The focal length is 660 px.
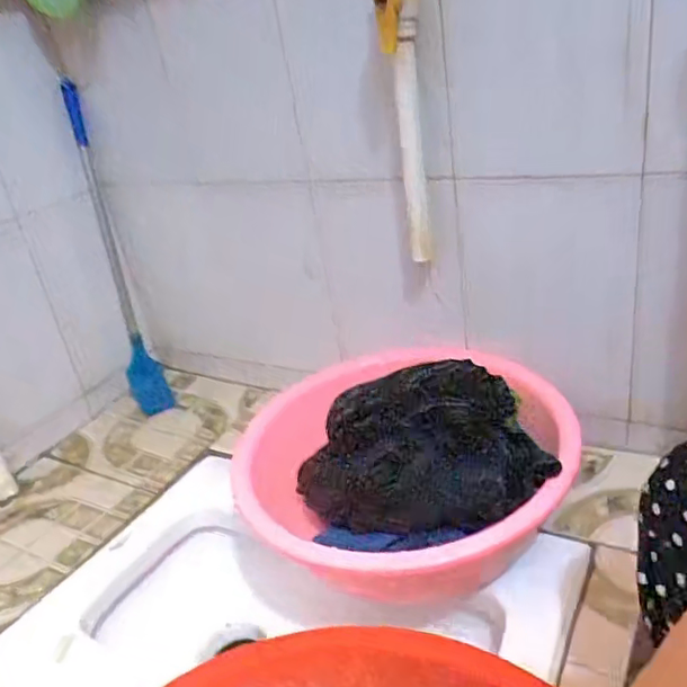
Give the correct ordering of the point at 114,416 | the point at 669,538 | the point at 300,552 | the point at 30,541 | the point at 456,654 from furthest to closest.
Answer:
the point at 114,416 > the point at 30,541 > the point at 300,552 > the point at 456,654 > the point at 669,538

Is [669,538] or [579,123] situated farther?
[579,123]

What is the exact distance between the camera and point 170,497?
3.007 feet

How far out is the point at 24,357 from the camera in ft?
3.639

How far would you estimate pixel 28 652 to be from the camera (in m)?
0.688

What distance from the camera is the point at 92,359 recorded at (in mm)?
1141

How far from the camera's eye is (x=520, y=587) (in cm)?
73.1

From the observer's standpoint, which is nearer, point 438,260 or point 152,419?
point 438,260

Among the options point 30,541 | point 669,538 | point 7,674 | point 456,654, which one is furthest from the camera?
point 30,541

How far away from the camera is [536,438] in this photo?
2.205 feet

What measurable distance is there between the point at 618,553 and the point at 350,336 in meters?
0.550

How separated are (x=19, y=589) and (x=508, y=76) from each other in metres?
0.774

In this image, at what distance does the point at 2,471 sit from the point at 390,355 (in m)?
0.571

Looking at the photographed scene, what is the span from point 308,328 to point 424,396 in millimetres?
420

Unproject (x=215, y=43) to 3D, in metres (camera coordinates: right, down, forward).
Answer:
(-0.182, -0.426, 0.931)

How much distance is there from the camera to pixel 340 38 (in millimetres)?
768

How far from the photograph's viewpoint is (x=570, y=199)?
0.798 meters

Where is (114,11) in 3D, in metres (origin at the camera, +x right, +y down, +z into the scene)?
(-0.309, -0.447, 0.884)

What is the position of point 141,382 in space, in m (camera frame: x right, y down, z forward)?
(-0.345, 0.066, 1.119)

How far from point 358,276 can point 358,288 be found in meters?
0.028

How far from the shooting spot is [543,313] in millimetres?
1021

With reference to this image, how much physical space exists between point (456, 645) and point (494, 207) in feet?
1.750

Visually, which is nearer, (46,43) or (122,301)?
(46,43)
